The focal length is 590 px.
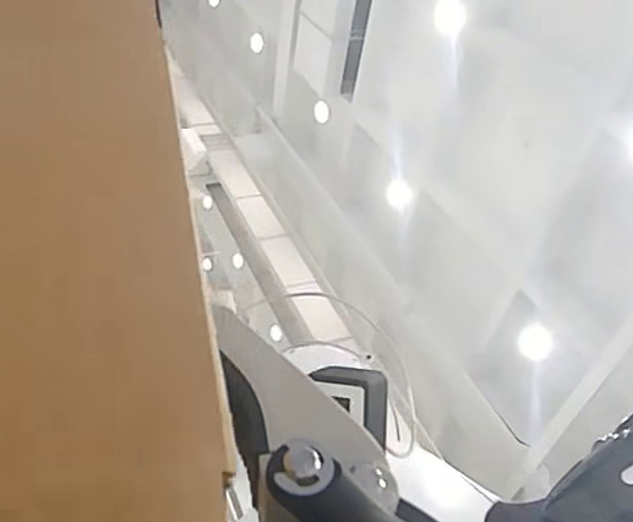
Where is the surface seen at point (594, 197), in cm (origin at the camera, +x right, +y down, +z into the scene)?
(216.9, -48.7, 489.7)

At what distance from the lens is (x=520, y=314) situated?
5580 mm

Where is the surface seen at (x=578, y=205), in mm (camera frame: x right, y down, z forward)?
(2094, -440, 5006)

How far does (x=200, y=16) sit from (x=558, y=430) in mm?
7180

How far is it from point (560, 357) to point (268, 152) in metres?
4.729

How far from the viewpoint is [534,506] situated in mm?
563

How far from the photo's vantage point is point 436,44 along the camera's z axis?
593.0 cm

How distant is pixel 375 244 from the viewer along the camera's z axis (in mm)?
7008

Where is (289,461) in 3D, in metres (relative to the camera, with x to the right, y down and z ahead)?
(-0.004, 0.030, 0.086)

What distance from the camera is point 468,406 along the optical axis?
593.9 centimetres

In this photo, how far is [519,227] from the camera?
5426 millimetres

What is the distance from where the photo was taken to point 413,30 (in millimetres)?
6096

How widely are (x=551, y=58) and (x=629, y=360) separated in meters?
2.452

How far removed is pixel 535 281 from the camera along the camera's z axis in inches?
210.21

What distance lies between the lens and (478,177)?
5732mm
